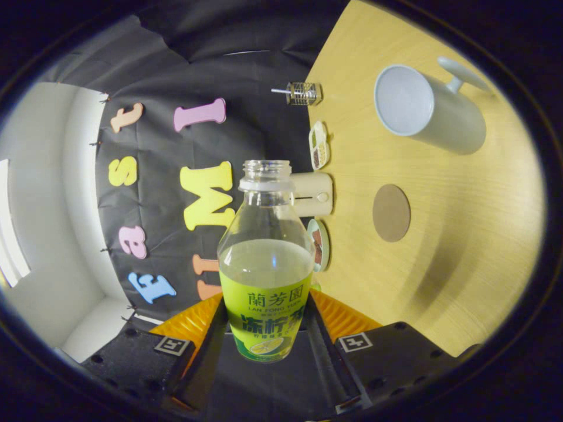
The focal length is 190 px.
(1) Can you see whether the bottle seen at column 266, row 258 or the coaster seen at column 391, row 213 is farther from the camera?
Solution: The coaster sits farther back.
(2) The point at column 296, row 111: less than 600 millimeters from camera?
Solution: No.
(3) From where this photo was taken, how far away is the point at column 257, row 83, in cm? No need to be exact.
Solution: The point at column 257, row 83 sits about 71 centimeters away.
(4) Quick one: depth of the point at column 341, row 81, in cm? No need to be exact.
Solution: Roughly 40 centimeters from the viewpoint.
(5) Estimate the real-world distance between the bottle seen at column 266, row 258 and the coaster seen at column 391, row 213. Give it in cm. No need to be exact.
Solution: About 30 centimeters.
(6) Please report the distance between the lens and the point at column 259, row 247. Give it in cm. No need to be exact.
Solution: The camera is 9 centimeters from the point at column 259, row 247.
